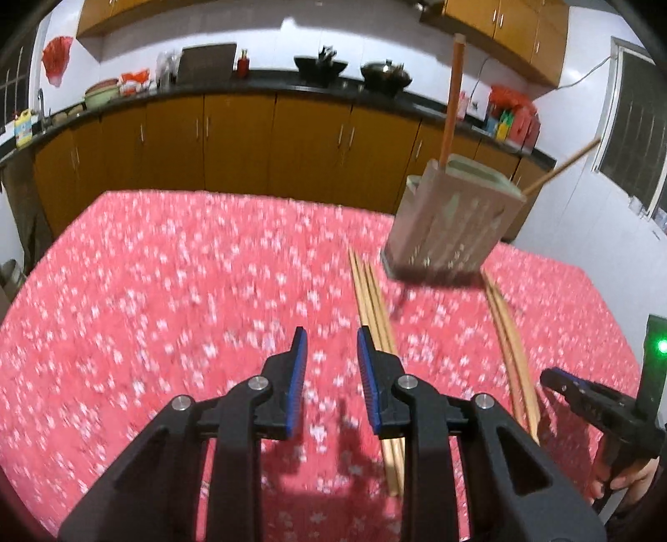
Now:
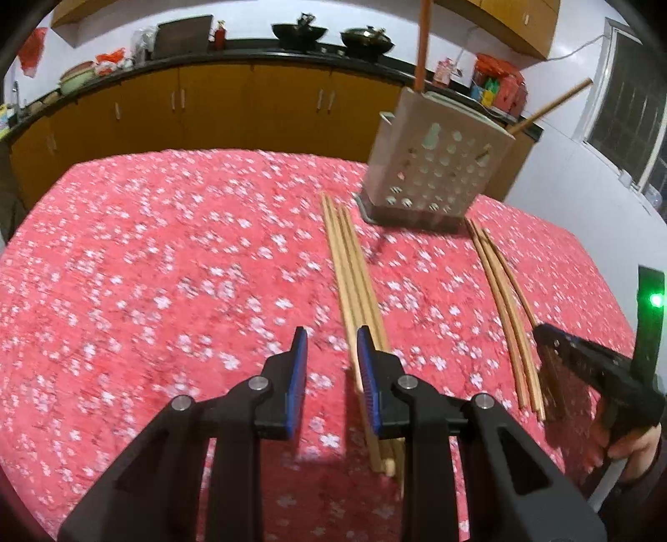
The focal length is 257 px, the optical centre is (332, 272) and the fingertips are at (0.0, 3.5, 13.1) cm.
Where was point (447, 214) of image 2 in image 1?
[463, 270]
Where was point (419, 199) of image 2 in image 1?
[438, 258]
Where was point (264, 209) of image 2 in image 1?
[298, 264]
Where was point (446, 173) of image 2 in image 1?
[463, 235]
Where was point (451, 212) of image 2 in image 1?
[466, 268]
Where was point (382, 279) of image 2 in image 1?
[403, 335]
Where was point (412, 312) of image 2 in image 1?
[428, 364]
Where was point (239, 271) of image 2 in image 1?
[278, 325]
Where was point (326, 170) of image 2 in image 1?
[353, 224]
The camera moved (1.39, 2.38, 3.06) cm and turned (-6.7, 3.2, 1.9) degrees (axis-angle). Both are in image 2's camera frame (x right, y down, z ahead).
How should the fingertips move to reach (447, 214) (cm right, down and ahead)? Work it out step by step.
In image 1: (463, 270)
Lens distortion: too large to triangulate
Depth: about 26.9 cm
Right of the camera: about 13.3 cm
Down from the camera: about -6.6 cm
Offset = (right, down, depth) - fingertips = (13.3, -6.6, 26.9) - (0.0, 3.5, 13.1) = (13.3, -10.1, 13.8) cm
Between the fingers? no
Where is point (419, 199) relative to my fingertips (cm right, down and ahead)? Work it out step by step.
In image 1: (438, 258)
Lens distortion: too large to triangulate
Depth: about 24.8 cm
Right of the camera: about 9.0 cm
Down from the camera: about -7.6 cm
Offset = (right, down, depth) - fingertips = (9.0, -7.6, 24.8) - (0.0, 3.5, 13.1) = (9.0, -11.1, 11.7) cm
Between the fingers? no
